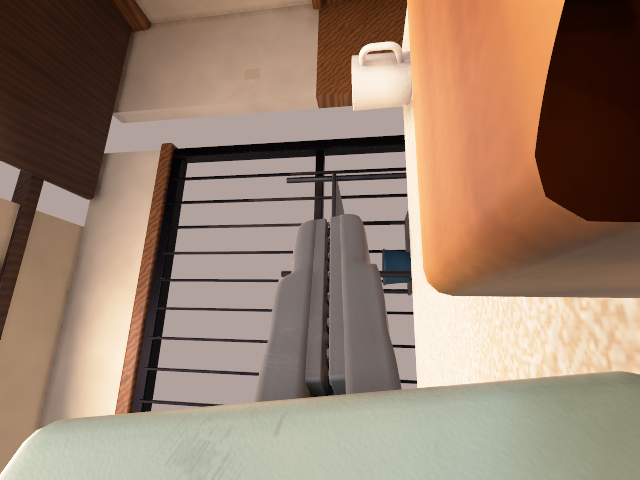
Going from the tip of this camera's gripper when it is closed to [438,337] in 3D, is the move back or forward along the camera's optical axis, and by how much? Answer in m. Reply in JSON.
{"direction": "forward", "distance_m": 0.229}

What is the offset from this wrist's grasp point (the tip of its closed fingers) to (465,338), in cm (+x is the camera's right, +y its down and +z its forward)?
(11.6, 9.8, 12.9)

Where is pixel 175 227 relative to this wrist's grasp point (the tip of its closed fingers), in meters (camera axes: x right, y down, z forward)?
(-1.014, -0.071, 2.071)

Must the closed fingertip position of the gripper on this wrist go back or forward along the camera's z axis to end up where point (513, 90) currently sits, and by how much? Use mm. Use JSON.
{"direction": "back", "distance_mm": 115}

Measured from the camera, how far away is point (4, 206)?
186.7cm

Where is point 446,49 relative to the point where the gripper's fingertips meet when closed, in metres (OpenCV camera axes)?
(0.008, -0.004, -0.101)

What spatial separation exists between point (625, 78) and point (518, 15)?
0.197 feet

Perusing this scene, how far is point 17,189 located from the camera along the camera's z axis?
6.516 feet

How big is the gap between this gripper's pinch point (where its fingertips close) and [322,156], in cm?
220.8

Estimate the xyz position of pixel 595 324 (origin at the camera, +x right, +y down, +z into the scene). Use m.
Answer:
(0.098, 0.030, 0.112)

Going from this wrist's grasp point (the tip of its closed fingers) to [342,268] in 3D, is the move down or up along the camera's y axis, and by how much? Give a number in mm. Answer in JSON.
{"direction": "down", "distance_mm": 24}

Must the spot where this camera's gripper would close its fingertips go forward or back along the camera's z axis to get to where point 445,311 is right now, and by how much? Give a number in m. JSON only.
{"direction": "forward", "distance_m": 0.195}

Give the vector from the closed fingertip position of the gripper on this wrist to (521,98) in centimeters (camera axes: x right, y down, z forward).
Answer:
(0.6, 0.8, -11.6)

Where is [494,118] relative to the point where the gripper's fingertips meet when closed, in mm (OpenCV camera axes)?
(6, 8, -113)

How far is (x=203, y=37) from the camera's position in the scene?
2719 mm

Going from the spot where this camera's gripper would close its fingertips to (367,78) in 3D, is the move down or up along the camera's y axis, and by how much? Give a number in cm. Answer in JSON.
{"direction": "up", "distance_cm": 25.1}

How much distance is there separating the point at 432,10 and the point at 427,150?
0.055ft

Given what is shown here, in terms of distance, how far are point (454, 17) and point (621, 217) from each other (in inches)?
1.74

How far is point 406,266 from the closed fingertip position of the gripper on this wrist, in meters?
1.440

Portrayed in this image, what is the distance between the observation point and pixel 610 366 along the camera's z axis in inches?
4.16
